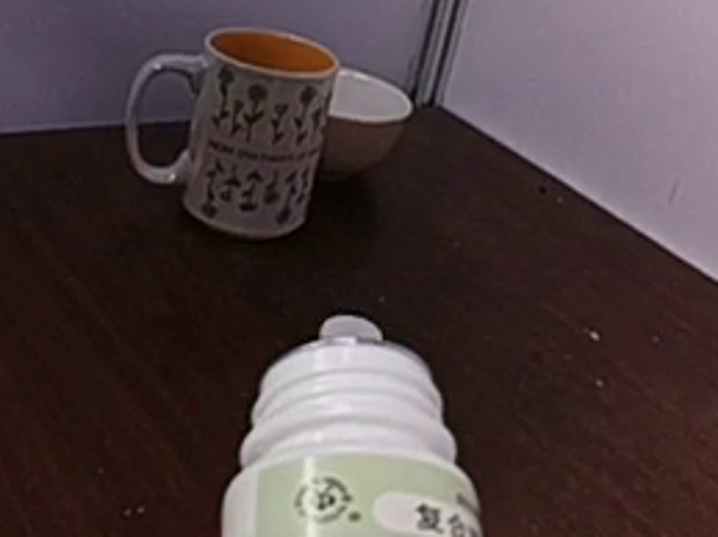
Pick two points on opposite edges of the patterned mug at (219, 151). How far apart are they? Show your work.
Actual size: about 13.4 cm
Opposite edges: (205, 224), (244, 28)
Apparent size = sqrt((244 - 205)^2 + (224 - 28)^2) = 200 px
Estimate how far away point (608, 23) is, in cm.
81.3
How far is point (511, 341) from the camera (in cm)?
56.7
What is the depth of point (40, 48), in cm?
73.6
